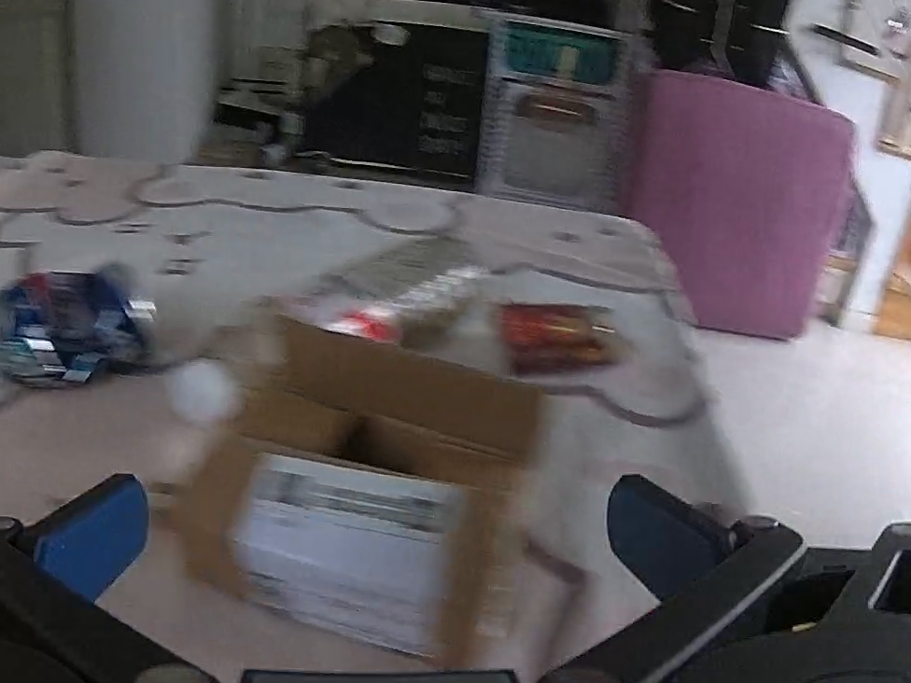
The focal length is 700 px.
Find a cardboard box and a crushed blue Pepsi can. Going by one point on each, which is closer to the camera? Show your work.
Cardboard box: at (356, 499), depth: about 24.9 cm
Crushed blue Pepsi can: at (64, 330), depth: about 39.7 cm
Depths: 24.9 < 39.7
Answer: cardboard box
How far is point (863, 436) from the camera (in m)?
1.61
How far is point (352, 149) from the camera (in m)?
2.26
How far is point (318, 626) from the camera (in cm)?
26.6
